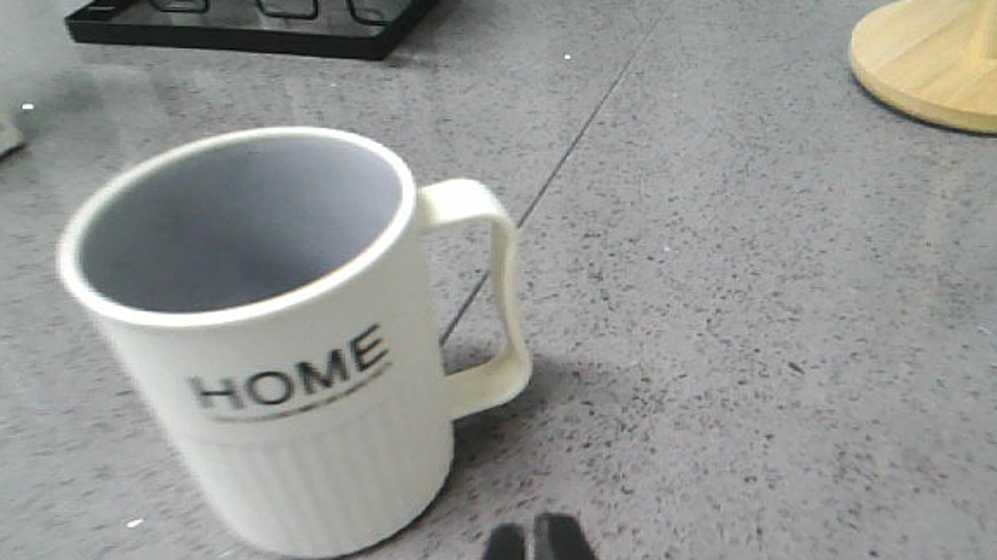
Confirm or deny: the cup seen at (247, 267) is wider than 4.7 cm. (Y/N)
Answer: Y.
